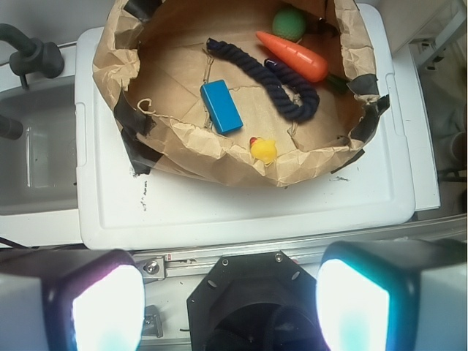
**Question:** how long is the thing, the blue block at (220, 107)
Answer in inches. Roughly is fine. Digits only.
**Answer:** 3

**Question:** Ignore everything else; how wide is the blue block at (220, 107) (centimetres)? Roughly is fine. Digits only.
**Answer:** 3

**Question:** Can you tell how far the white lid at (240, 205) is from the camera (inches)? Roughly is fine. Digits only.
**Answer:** 12

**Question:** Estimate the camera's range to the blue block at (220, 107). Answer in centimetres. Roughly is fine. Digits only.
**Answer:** 29

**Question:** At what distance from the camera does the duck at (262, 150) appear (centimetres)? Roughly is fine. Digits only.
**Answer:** 28

